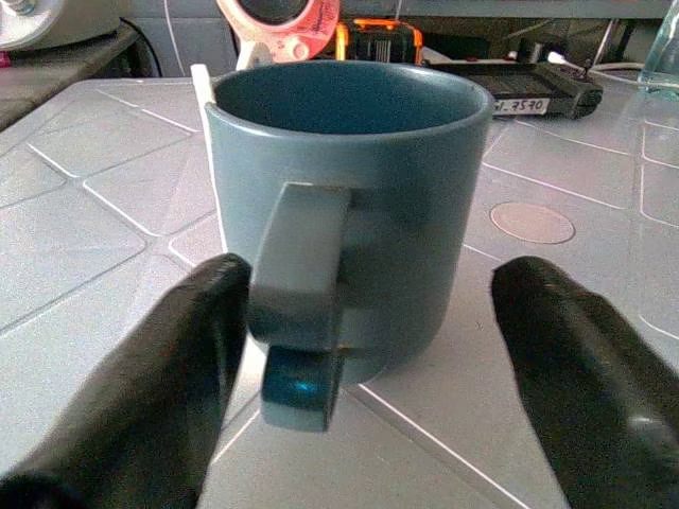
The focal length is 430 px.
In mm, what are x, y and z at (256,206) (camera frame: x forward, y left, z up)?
(107, 20, 11)

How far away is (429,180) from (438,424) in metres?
0.07

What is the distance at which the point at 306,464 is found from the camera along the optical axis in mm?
118

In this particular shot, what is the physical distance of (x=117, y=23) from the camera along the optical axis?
65.8 centimetres

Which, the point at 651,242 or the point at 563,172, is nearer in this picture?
the point at 651,242

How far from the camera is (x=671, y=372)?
0.197 ft

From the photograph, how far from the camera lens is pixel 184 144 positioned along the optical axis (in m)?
0.32

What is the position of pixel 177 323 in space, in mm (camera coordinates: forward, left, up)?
(69, 26, -12)

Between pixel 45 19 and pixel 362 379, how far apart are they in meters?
0.58

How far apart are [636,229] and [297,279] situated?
9.15 inches

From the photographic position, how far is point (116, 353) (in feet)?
0.21

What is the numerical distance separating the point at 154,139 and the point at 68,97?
0.577 ft

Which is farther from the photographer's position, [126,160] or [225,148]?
[126,160]

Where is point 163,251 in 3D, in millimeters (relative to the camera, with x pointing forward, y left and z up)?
(205, 83, -2)

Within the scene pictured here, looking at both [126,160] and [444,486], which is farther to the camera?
[126,160]

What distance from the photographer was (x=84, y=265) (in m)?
0.20

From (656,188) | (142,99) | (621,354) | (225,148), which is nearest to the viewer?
(621,354)

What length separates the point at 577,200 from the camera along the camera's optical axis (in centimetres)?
25.6

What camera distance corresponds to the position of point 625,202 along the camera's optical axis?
25.6cm

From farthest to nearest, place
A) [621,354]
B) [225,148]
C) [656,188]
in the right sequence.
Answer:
1. [656,188]
2. [225,148]
3. [621,354]

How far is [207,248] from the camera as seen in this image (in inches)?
8.13

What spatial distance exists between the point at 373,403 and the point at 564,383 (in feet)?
0.25

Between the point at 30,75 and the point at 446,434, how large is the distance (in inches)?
22.04
